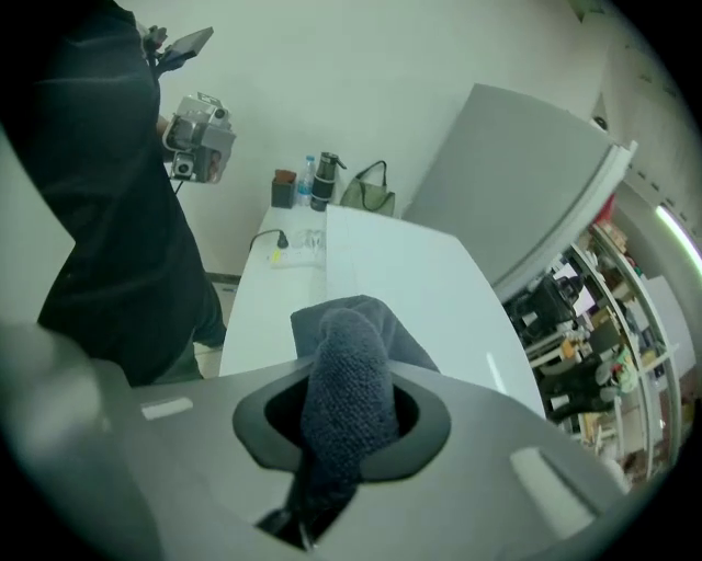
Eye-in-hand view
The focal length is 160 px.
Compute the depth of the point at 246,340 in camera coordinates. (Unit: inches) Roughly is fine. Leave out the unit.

12

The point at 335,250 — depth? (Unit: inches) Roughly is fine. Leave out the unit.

7

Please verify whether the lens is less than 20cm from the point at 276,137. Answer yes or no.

no

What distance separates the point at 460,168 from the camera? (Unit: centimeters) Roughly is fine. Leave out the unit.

46

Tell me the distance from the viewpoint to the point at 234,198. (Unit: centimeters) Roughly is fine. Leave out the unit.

65

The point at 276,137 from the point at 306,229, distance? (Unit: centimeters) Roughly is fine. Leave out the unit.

40

